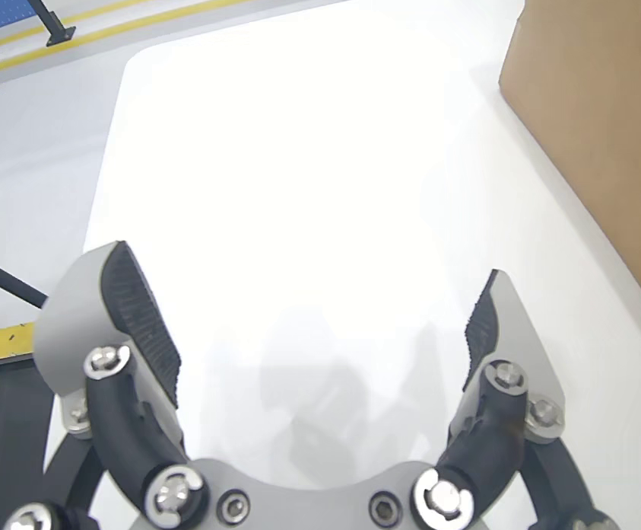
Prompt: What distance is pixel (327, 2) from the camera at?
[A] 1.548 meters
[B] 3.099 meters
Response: A

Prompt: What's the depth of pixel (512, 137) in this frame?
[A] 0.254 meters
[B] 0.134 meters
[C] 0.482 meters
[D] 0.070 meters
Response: A

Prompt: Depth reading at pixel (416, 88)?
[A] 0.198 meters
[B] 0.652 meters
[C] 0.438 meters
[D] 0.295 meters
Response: D

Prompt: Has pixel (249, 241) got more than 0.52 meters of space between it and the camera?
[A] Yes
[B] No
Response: B

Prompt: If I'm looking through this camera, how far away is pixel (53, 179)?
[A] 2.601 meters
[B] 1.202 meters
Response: B

